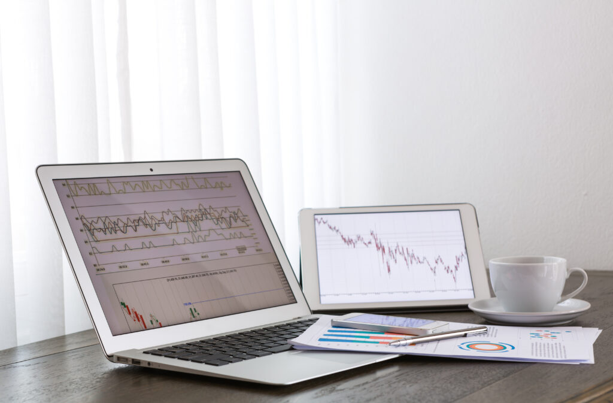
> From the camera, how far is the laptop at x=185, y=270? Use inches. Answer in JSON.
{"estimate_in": 38.8}
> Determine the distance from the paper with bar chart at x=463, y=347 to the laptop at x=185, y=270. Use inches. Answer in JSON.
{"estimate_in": 11.9}
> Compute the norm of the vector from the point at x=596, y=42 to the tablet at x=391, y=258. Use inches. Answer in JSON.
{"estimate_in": 20.7}
